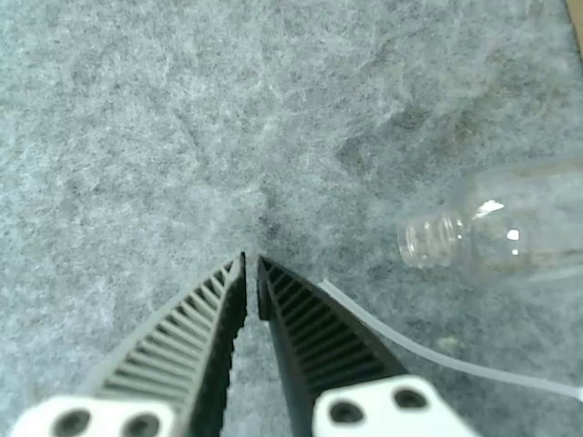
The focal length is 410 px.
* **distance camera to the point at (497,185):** 154 millimetres.
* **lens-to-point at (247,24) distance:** 163 millimetres.
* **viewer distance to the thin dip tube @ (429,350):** 161 millimetres.
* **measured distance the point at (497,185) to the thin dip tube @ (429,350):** 68 millimetres.
